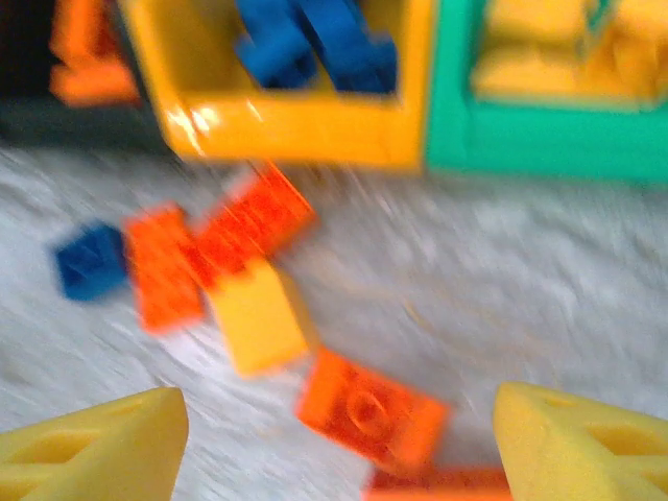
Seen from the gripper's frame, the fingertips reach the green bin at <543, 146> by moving 0.08 m right, 0.04 m up and 0.09 m forward.
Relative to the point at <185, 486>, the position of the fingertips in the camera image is higher.
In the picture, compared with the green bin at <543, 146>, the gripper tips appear lower.
